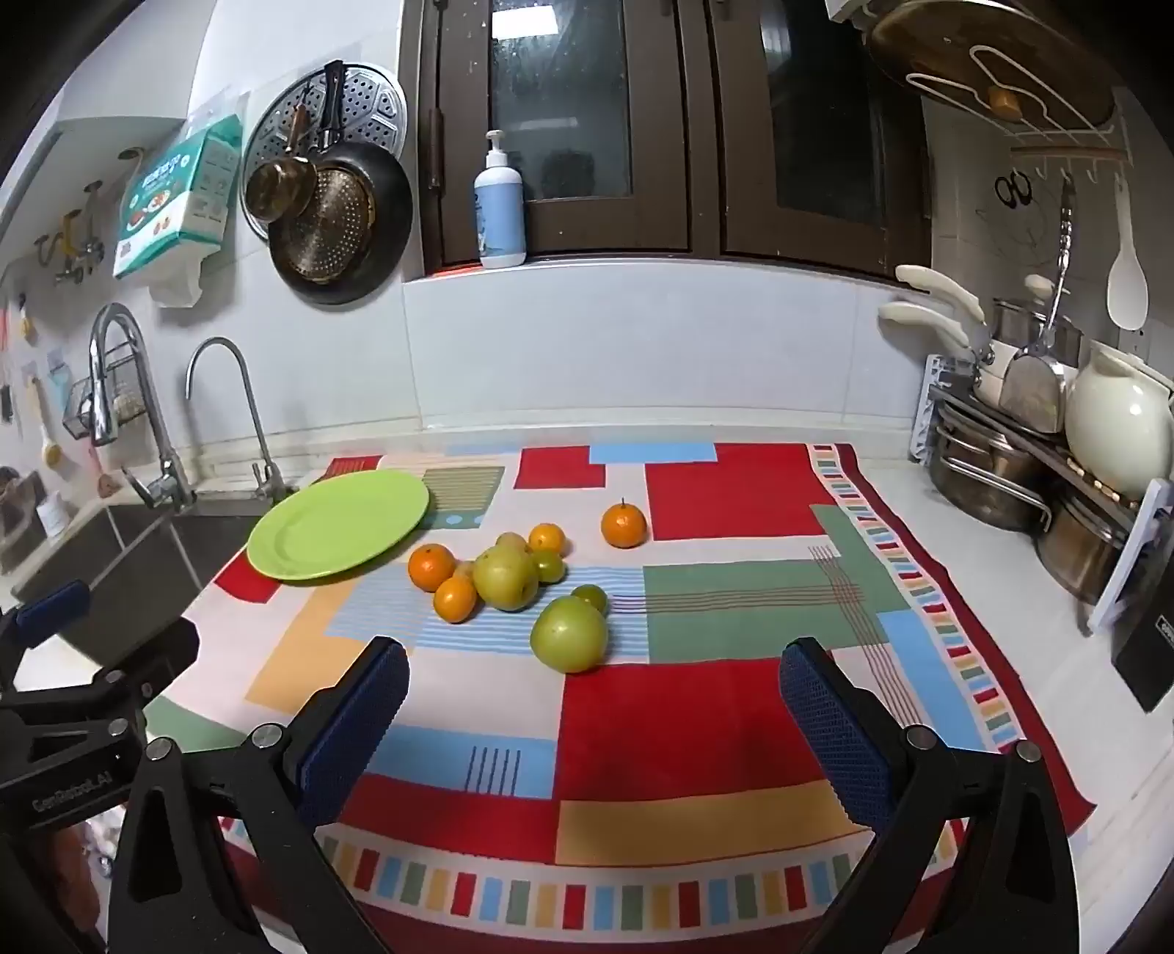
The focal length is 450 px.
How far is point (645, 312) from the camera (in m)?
0.51
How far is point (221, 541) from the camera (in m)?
0.47
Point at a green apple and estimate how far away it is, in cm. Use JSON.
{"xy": [569, 637], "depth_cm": 26.7}
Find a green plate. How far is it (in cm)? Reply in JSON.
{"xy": [340, 521], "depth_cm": 45.3}
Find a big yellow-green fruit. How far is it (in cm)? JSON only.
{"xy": [503, 571], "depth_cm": 32.2}
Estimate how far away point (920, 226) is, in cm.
45.9
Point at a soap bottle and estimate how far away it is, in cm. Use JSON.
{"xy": [499, 187], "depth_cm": 43.6}
